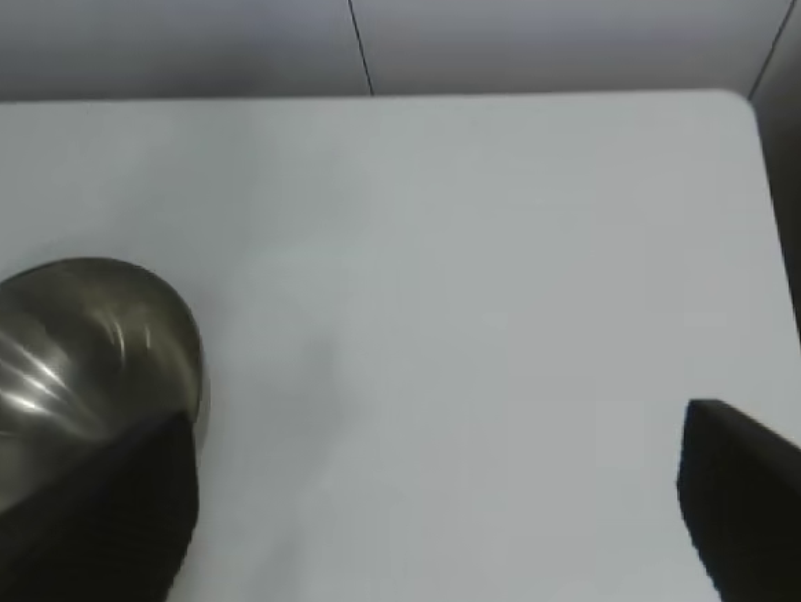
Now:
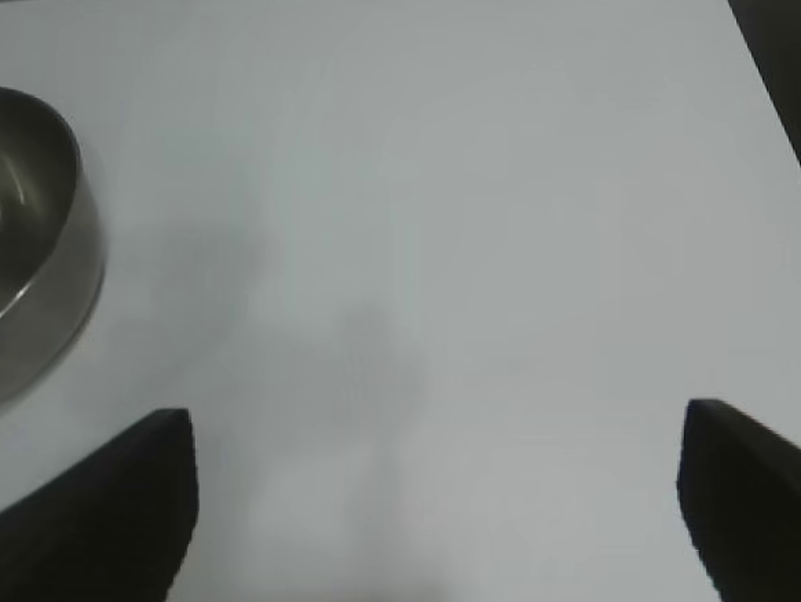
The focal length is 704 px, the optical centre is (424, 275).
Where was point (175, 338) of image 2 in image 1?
[257, 502]
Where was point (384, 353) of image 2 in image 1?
[427, 540]
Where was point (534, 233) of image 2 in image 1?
[562, 432]
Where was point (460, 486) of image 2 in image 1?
out of view
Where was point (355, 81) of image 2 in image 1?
[418, 240]
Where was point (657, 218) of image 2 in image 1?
[669, 430]
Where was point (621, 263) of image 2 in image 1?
[633, 474]
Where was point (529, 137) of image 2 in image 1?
[567, 323]
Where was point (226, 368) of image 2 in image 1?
[298, 538]
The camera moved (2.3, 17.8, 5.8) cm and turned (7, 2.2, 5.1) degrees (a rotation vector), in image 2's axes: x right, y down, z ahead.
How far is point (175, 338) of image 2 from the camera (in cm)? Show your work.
Same point in image 1: (257, 502)
Lens distortion: small
Corrected for the turn = (257, 502) rotated by (-7, -2.2, -5.1) degrees = (245, 620)
Shift in y = 620 - 338 = 282 px
Pixels from centre = 620 - 275 = 345 px
Depth = (focal length * move down - pixels from centre * move ahead) / shift = (704 * 17.8 - 345 * 5.8) / 282 = (12531.2 - 2001) / 282 = 10530.2 / 282 = 37.3 cm
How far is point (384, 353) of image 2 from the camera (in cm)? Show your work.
Same point in image 1: (427, 540)
Lens distortion: small
Corrected for the turn = (427, 540) rotated by (-7, -2.2, -5.1) degrees = (428, 643)
Shift in y = 643 - 353 = 290 px
Pixels from centre = 643 - 275 = 368 px
Depth = (focal length * move down - pixels from centre * move ahead) / shift = (704 * 17.8 - 368 * 5.8) / 290 = (12531.2 - 2134.4) / 290 = 10396.8 / 290 = 35.9 cm
